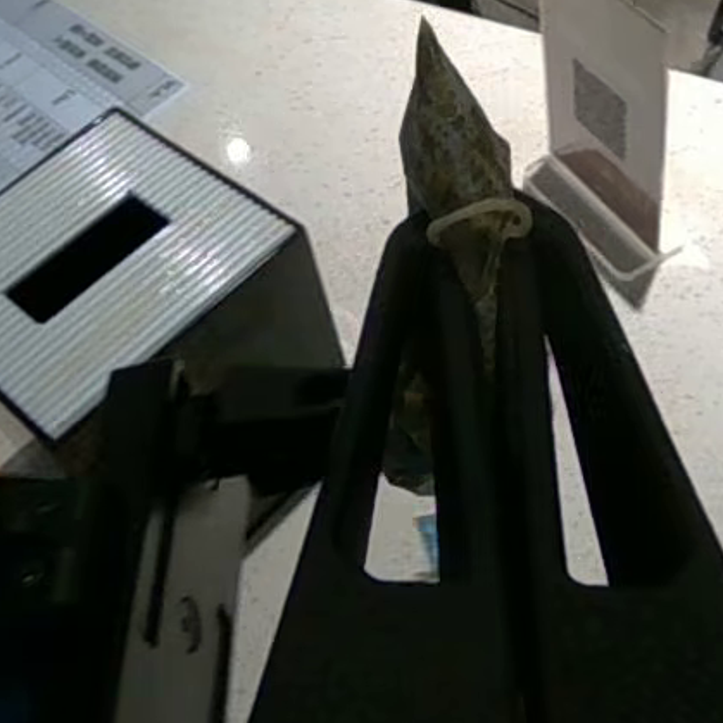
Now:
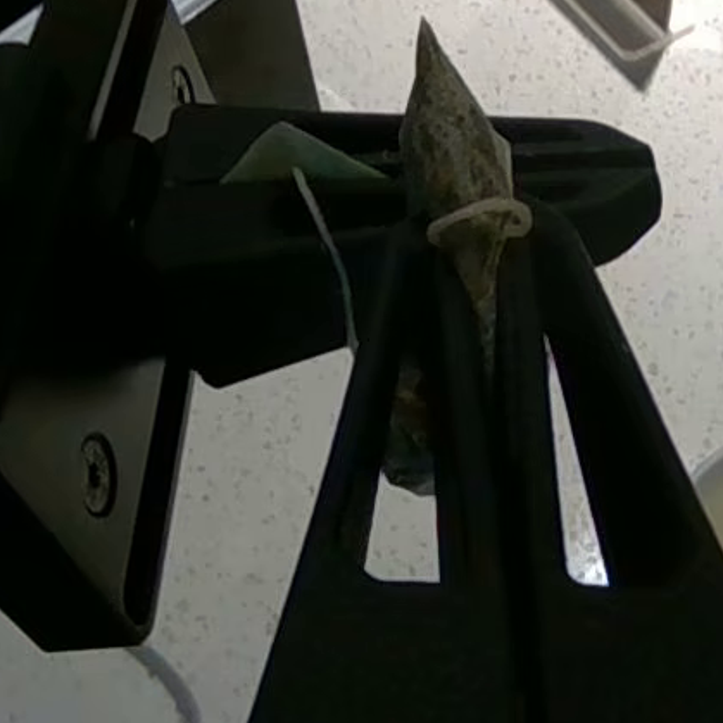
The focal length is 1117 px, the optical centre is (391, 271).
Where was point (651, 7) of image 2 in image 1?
[642, 230]
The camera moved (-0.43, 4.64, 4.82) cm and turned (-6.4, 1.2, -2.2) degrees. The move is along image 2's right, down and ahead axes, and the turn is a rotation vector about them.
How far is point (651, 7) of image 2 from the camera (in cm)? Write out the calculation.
Same point in image 1: (642, 230)
Lens distortion: small
Corrected for the turn = (642, 230) rotated by (6.4, -1.2, 2.2) degrees = (624, 114)
Disparity in y = 114 - 7 = 107 px
Pixels from centre = 114 - 271 = -157 px
Depth = (focal length × move down - pixels from centre × move ahead) / disparity = (1117 × 4.64 - (-157) × 4.82) / 107 = (5182.88 - (-756.74)) / 107 = 5939.62 / 107 = 55.5 cm
